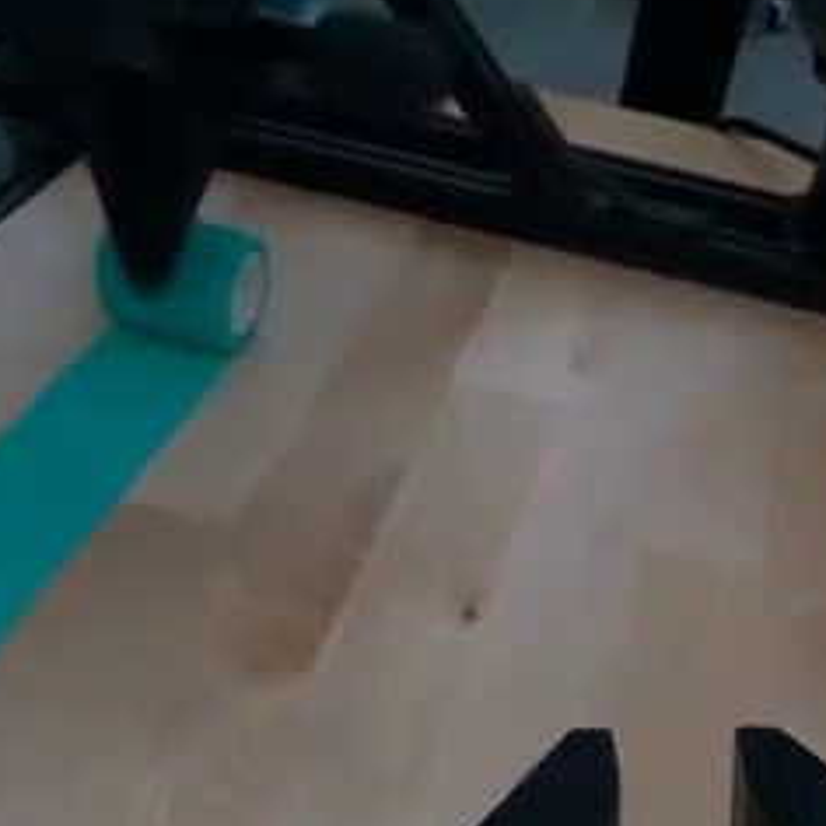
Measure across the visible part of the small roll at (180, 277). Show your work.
True span: about 4.3 cm
Opposite edges: (166, 336), (194, 224)
Span in the image = sqrt((194 - 166)^2 + (336 - 224)^2) = 115 px
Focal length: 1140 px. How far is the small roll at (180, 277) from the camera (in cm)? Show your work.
Depth = focal length * true span / span in the image = 1140 * 4.3 / 115 = 42.6 cm
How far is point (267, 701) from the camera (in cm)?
31.8
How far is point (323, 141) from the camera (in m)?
0.540
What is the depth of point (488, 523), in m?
0.387
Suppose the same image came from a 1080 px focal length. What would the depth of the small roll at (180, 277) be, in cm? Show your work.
Depth = focal length * true span / span in the image = 1080 * 4.3 / 115 = 40.4 cm
